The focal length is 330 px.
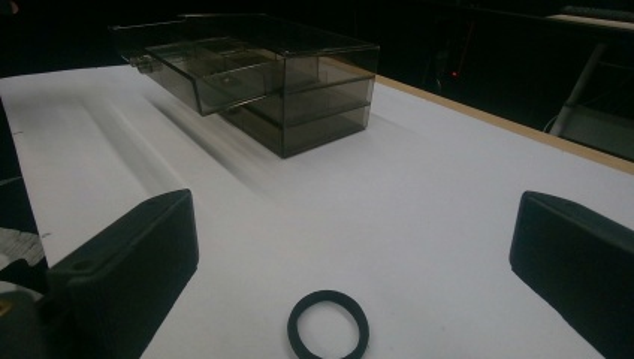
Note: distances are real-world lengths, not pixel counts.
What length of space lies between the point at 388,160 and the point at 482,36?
6.480 feet

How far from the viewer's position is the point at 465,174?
348 mm

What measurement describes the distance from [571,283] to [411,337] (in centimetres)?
13.6

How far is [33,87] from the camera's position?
46.0 centimetres

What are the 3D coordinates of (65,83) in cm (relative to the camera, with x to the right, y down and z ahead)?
(-37.6, -14.4, 48.2)

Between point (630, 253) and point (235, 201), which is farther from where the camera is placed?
point (235, 201)

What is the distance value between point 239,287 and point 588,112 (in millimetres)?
1716

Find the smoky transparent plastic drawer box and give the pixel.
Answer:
[299, 83]

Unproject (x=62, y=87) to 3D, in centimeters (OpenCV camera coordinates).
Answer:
(-36.8, -13.3, 46.7)

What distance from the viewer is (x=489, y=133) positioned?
0.44 m

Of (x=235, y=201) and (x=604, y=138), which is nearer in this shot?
(x=235, y=201)

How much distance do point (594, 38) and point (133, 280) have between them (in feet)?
4.68

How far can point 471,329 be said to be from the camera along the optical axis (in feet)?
0.65

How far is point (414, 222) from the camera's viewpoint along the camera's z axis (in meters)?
0.28

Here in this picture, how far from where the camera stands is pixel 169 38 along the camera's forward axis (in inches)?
16.37

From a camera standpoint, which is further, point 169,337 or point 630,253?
point 169,337

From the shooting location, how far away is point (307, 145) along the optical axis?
1.175ft

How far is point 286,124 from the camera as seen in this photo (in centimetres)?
32.3

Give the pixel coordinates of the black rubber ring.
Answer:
(329, 323)
